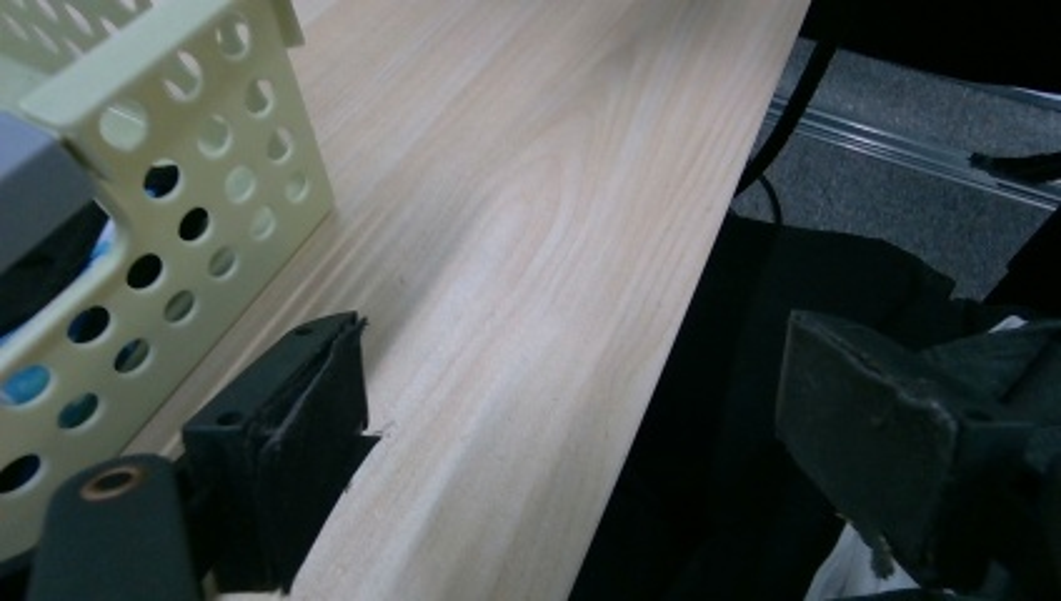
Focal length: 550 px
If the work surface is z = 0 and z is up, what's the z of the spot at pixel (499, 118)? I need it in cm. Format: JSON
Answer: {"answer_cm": 0.0}
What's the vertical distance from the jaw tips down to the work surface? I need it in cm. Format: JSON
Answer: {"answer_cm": 3.7}
